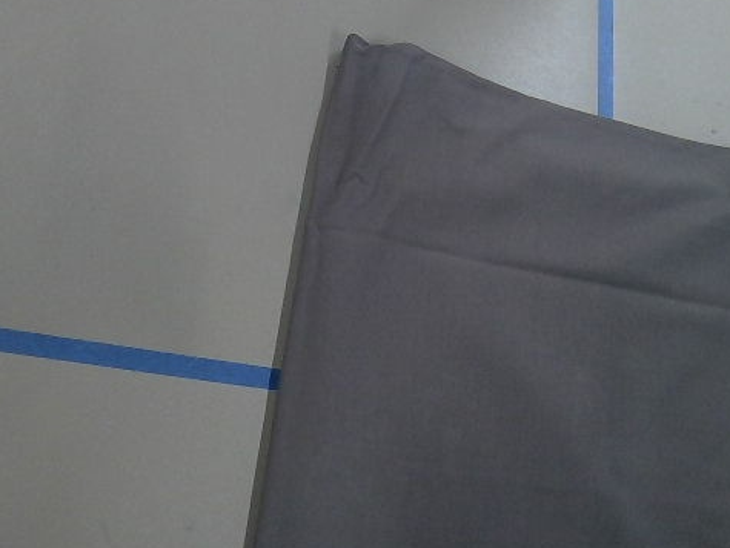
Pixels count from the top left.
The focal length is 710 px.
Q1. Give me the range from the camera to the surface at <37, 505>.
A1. roughly 291 mm

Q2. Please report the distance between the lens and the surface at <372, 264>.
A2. roughly 353 mm

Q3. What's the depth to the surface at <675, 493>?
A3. roughly 362 mm

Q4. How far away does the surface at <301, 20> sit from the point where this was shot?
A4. roughly 381 mm

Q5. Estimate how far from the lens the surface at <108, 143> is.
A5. roughly 337 mm

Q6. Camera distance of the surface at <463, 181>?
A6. roughly 379 mm

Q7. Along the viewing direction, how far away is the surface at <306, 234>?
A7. roughly 349 mm

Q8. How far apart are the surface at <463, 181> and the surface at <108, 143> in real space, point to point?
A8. roughly 179 mm

